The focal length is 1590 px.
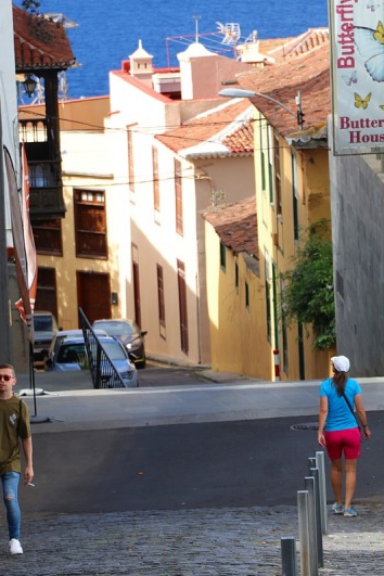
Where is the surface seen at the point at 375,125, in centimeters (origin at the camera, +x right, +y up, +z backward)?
(268, 237, -2317)

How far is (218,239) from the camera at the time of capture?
47859 millimetres

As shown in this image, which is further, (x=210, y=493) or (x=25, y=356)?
(x=25, y=356)

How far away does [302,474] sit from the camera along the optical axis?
1665 cm

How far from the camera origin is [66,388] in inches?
1297

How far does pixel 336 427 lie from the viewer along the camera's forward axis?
14.1 meters

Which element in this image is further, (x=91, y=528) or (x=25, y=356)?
(x=25, y=356)

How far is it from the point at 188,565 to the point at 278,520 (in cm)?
270

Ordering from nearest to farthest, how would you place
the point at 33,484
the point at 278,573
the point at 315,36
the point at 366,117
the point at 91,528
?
the point at 278,573, the point at 91,528, the point at 33,484, the point at 366,117, the point at 315,36

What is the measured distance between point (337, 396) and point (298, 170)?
69.4ft

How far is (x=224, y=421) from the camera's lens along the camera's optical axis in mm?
20016

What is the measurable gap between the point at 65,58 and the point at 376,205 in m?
16.1

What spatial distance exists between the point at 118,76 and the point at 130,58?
2683 millimetres

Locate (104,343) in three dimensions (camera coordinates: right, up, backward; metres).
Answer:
(-2.22, -1.41, -40.53)

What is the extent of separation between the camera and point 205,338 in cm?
5312

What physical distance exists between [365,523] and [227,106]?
4312 centimetres

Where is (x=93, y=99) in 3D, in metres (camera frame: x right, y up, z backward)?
(-4.31, 8.29, -69.68)

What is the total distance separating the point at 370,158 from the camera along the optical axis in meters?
27.0

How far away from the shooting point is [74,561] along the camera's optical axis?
1223 cm

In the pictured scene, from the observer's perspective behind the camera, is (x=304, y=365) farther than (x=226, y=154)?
No

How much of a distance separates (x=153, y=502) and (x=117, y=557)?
11.5ft

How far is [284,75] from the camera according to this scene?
38.6 meters

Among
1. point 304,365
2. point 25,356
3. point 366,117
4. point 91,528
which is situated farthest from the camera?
point 25,356
